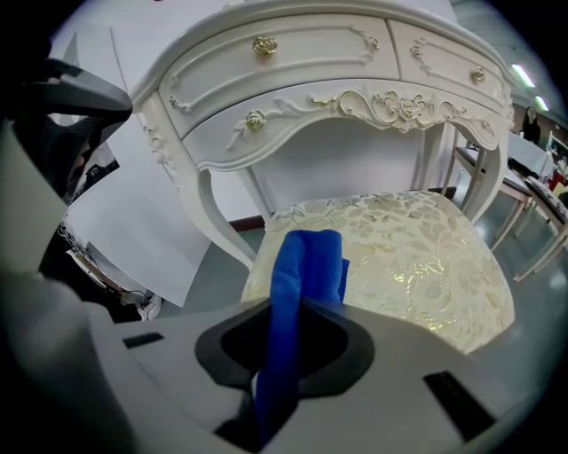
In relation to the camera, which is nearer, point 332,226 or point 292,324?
point 292,324

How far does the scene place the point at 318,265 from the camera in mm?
115

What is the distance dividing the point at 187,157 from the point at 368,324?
351 millimetres

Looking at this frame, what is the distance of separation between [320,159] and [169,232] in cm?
93.2

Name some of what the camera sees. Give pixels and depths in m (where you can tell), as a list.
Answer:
- dressing table [337,81]
- cloth [306,267]: 0.117 m
- white board [134,223]
- seat [408,258]: 0.106 m

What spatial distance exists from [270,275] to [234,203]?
77.2cm

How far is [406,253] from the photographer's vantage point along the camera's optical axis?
0.111m

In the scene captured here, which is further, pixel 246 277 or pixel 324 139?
pixel 246 277

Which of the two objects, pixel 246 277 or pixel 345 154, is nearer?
pixel 345 154

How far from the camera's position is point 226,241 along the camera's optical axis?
362 mm

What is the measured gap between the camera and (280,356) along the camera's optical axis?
7.7 cm

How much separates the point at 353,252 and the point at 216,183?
0.812 m

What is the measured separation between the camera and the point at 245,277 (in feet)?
2.258

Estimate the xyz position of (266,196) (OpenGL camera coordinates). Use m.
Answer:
(-0.111, 0.201, -0.761)

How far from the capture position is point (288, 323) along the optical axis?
88 millimetres

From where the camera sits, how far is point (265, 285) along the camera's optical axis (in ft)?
0.452

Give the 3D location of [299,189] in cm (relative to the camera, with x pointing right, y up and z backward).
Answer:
(7.5, 23.1, -72.3)

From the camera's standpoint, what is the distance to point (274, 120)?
161mm
